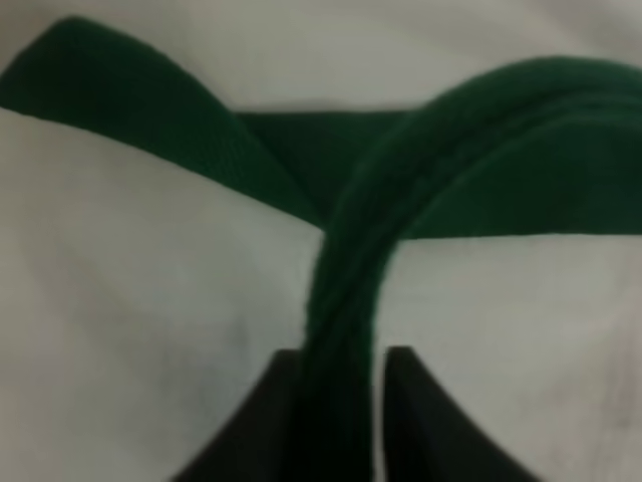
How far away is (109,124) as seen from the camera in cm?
22.0

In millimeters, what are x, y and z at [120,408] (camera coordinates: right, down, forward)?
(-78, 67, 241)

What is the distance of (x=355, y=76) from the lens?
24.1 centimetres

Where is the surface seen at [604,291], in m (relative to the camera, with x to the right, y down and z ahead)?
(0.129, 0.025, 0.280)

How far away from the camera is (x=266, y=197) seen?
0.235 meters

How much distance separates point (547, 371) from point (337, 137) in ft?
0.477

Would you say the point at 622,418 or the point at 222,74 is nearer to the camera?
the point at 222,74

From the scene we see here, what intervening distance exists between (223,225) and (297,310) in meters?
0.047

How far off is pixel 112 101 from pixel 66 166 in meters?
0.030

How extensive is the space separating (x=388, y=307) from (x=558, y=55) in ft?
0.418

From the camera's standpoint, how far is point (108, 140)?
22.4 cm

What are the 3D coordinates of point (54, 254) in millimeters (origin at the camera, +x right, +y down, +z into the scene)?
(-98, 6, 228)

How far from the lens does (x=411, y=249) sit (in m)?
0.257

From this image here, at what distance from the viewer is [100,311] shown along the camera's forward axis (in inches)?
9.24

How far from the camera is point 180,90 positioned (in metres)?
0.221

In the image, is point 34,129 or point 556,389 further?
point 556,389

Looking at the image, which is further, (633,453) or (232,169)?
(633,453)

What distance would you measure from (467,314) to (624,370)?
8.6cm

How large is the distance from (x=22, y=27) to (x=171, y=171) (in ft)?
0.225

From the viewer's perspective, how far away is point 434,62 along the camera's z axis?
0.809ft

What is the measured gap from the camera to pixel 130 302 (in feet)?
0.775
